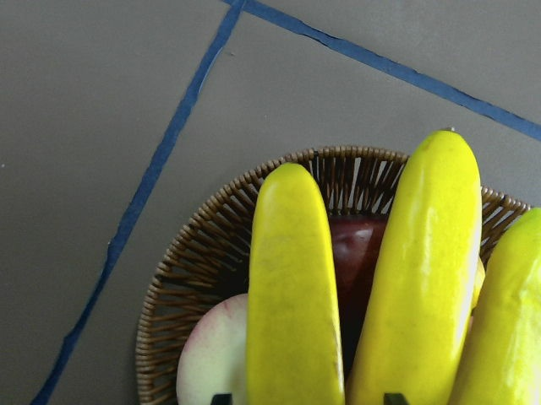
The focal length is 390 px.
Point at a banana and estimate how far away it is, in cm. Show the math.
Position in the image: (293, 346)
Edges: (250, 286), (335, 283)
Size in pixels = √((335 - 250)² + (286 - 283)²) = 85 px
Actual size ≈ 3.5 cm
Distance = focal length × actual size / size in pixels = 390 × 3.5 / 85 = 16.1 cm
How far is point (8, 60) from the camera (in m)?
0.272
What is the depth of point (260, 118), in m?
0.268
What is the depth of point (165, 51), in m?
0.272
